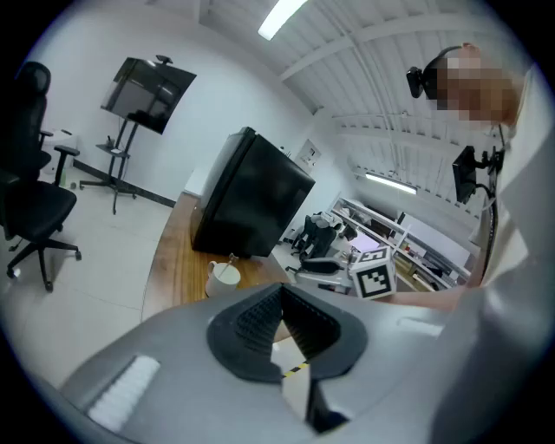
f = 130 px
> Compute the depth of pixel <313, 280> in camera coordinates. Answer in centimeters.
23.4 cm.
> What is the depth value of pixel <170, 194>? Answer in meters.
1.660 m.
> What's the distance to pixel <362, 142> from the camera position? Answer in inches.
89.9 in.
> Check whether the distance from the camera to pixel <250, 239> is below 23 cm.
No.
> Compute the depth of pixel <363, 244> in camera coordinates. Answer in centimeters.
235.6 cm.
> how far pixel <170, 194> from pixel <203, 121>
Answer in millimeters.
1183 mm.
